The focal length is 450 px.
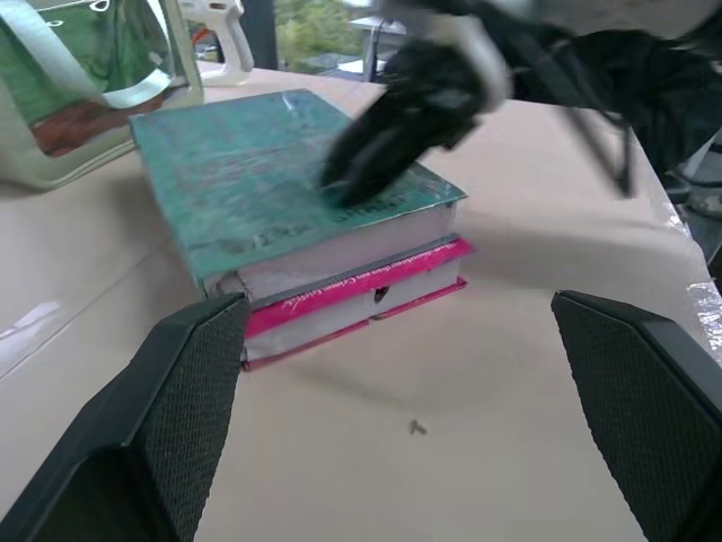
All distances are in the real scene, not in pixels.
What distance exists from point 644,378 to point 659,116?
976mm

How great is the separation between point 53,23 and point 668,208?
1.848 feet

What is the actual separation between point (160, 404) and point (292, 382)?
0.17m

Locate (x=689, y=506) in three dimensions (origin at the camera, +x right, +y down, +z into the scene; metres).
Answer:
(0.045, 0.032, 0.061)

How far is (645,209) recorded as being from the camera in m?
0.38

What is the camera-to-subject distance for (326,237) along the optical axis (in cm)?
23.0

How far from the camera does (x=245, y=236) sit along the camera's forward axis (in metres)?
0.23

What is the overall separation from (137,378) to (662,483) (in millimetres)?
79

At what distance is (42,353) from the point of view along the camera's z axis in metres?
0.24

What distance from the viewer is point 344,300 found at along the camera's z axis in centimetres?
24.5

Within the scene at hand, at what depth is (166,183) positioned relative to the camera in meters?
0.28

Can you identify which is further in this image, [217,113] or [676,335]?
[217,113]

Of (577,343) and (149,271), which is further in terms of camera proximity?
(149,271)

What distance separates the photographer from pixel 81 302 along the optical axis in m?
0.27

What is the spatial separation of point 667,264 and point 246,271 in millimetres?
293

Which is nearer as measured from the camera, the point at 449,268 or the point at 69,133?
the point at 449,268

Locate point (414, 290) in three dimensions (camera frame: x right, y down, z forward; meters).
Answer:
(0.032, 0.010, 0.275)

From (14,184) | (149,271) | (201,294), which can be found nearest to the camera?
(201,294)

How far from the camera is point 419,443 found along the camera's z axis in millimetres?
197

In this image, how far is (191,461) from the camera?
67 millimetres

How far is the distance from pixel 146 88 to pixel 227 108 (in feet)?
0.43

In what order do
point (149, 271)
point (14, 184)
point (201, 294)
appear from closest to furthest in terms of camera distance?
1. point (201, 294)
2. point (149, 271)
3. point (14, 184)

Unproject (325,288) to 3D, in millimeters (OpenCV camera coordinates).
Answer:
(-19, 8, 236)
